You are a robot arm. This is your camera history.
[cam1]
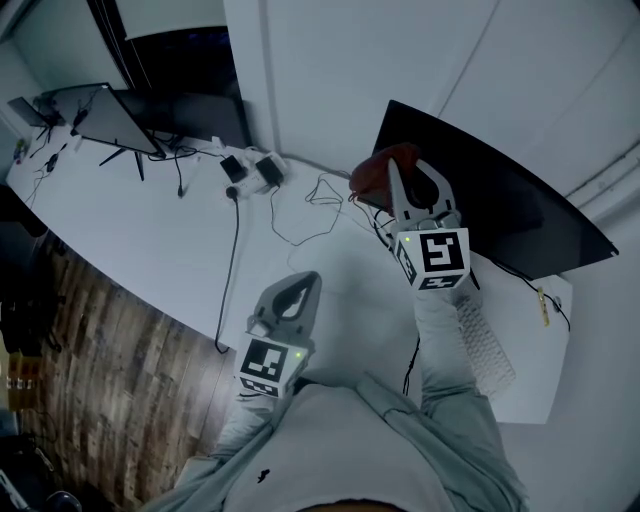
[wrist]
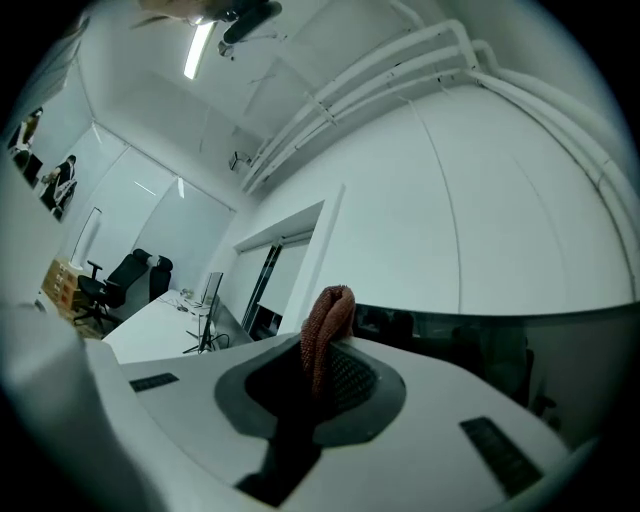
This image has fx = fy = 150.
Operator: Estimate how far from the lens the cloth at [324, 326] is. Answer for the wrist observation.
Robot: 8.9 centimeters
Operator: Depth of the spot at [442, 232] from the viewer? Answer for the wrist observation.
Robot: 33.2 centimeters
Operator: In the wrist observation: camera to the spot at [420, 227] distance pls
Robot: 38.5 centimeters
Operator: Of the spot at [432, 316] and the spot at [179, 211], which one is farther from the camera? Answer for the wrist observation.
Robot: the spot at [179, 211]
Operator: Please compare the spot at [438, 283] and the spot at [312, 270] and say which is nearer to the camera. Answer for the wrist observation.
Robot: the spot at [438, 283]
